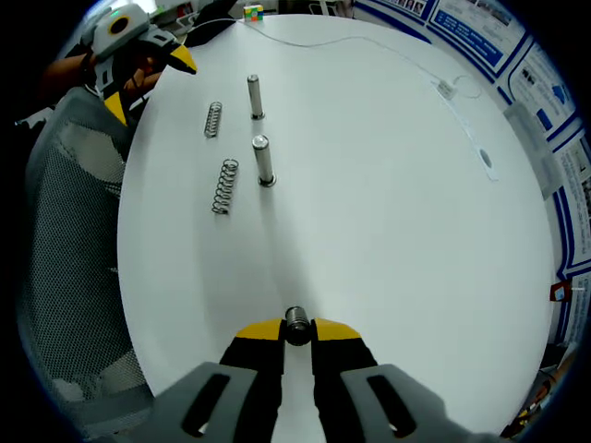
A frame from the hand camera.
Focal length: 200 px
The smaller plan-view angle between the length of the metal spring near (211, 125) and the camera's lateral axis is 85°.
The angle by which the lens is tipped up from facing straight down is 16°.
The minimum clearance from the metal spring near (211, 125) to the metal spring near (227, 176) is 0.038 metres.
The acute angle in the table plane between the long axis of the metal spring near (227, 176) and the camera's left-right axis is 85°.
